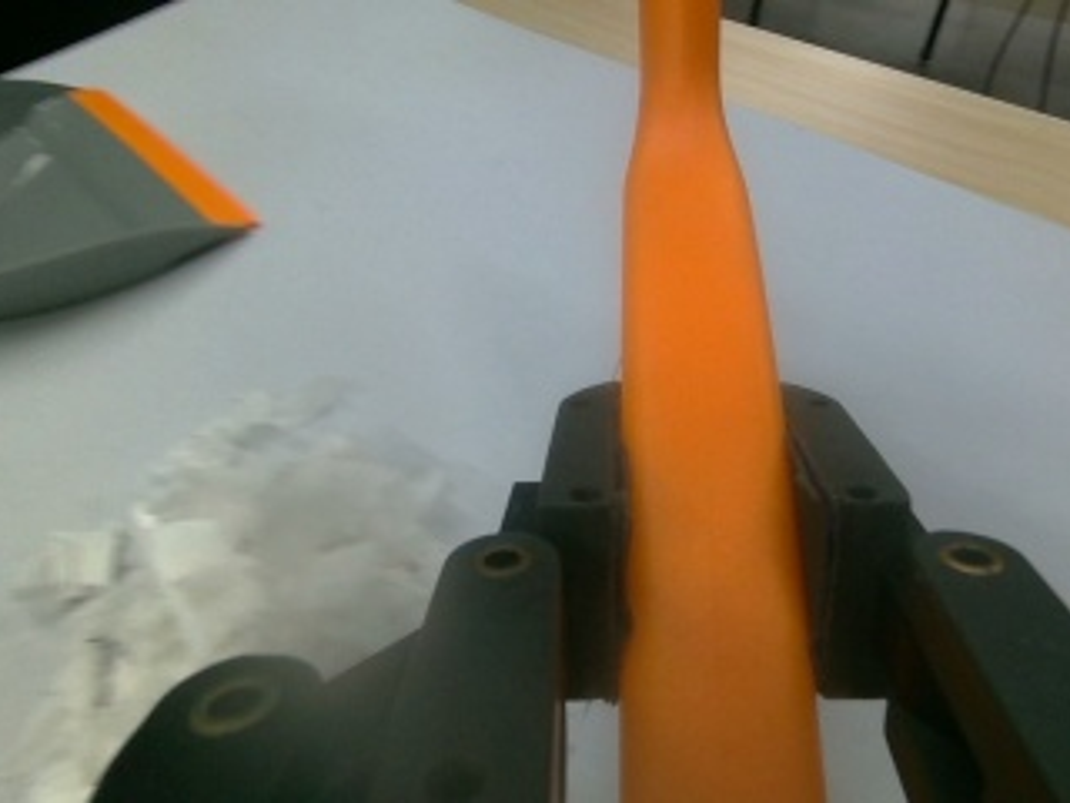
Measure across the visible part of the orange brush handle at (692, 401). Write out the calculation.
Actual size ~ 2.0 cm
Endpoints: (623, 401), (780, 401)
Size in pixels = 780 - 623 = 157 px
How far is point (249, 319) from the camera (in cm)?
26.4
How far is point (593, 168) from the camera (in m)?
0.304
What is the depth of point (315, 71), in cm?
37.7
